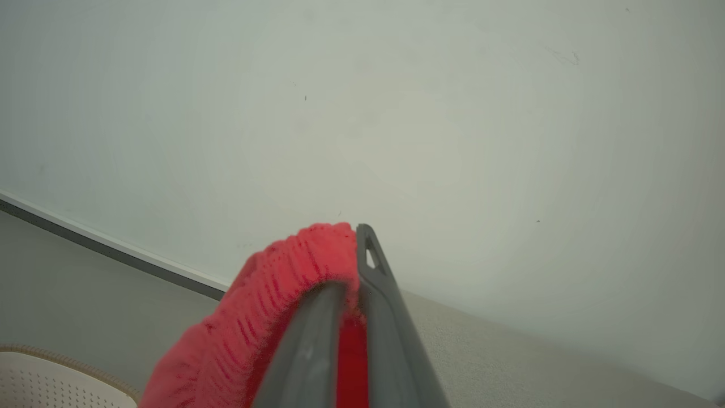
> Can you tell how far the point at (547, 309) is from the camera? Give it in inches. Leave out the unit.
25.5
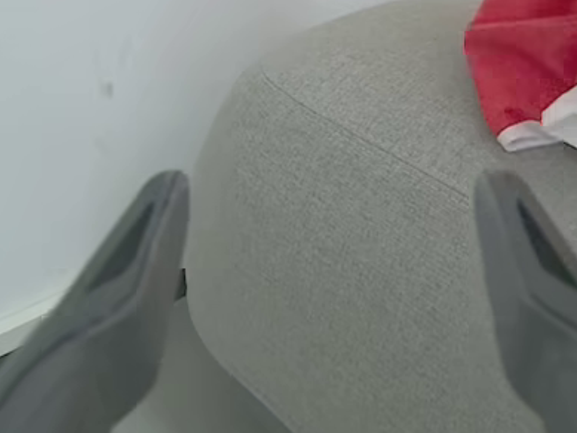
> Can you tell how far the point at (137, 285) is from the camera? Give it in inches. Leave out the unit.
3.6
